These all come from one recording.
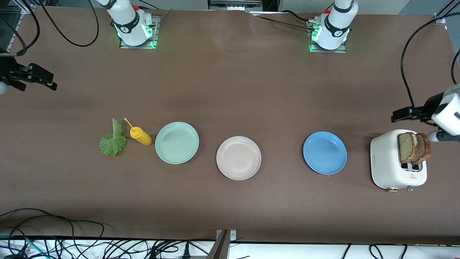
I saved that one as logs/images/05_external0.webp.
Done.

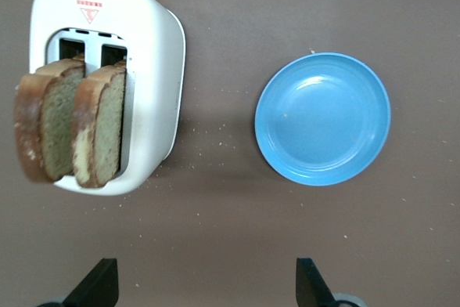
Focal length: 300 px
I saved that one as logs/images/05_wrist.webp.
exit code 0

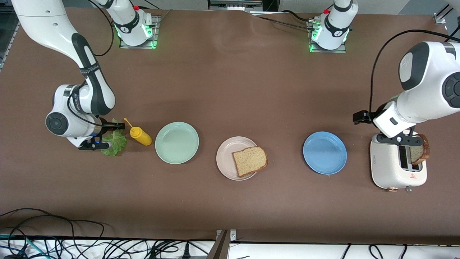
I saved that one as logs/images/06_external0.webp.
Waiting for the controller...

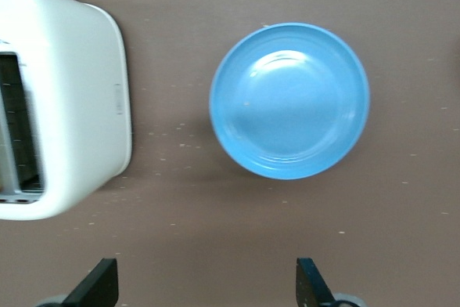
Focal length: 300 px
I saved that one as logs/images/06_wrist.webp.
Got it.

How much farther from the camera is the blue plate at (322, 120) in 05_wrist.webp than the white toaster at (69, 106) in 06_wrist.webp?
18.5 cm
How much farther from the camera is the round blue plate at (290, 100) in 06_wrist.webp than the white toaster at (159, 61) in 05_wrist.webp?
9.4 cm
